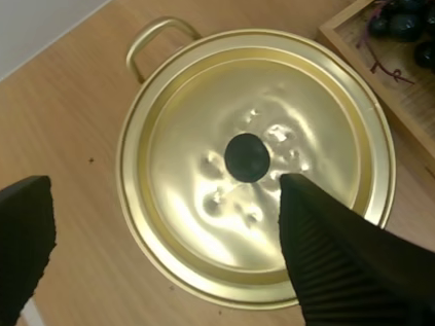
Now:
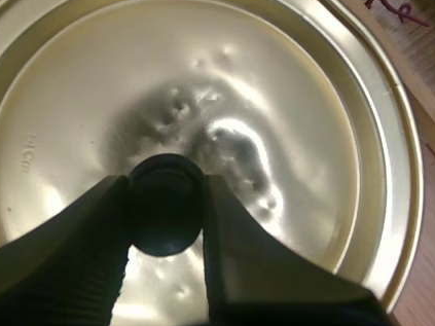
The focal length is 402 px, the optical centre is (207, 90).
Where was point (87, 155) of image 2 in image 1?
[203, 140]
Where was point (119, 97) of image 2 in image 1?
[222, 109]
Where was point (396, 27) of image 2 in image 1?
[395, 86]
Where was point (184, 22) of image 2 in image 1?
[257, 71]
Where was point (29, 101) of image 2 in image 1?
[174, 110]
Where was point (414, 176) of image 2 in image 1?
[390, 157]
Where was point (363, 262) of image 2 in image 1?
[363, 205]
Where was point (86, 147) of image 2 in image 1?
[203, 136]
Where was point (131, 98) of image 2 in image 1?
[228, 110]
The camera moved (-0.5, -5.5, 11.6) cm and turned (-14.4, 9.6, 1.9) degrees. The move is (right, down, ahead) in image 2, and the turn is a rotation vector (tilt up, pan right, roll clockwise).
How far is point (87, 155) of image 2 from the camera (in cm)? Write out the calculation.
Match in image 1: (203, 140)
Lens distortion: small
With the camera's turn undone = (203, 140) rotated by (14.4, -9.6, -1.9) degrees = (135, 39)
Shift in y = 39 - 155 = -116 px
Pixels from centre = 39 - 90 = -51 px
Depth = (focal length * move down - pixels from centre * move ahead) / shift = (402 * (-5.5) - (-51) * 11.6) / (-116) = (-2211 - (-591.6)) / (-116) = -1619.4 / (-116) = 14.0 cm
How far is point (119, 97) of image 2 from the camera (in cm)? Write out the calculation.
Match in image 1: (222, 109)
Lens distortion: small
With the camera's turn undone = (222, 109) rotated by (14.4, -9.6, -1.9) degrees = (153, 7)
Shift in y = 7 - 97 = -90 px
Pixels from centre = 7 - 90 = -83 px
Depth = (focal length * move down - pixels from centre * move ahead) / shift = (402 * (-5.5) - (-83) * 11.6) / (-90) = (-2211 - (-962.8)) / (-90) = -1248.2 / (-90) = 13.9 cm
